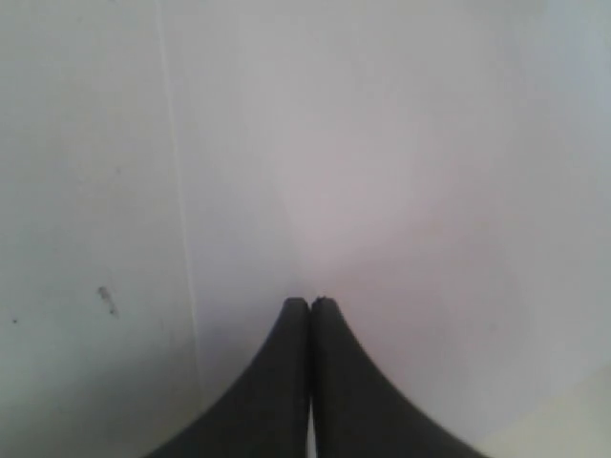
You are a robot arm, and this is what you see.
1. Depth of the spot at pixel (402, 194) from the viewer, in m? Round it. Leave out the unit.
0.17
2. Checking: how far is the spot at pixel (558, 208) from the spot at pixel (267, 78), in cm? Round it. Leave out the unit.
17
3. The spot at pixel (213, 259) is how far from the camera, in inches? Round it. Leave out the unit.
5
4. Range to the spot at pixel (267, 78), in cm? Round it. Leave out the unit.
14
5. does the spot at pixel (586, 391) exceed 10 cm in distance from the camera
Yes
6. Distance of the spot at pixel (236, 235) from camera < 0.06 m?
No
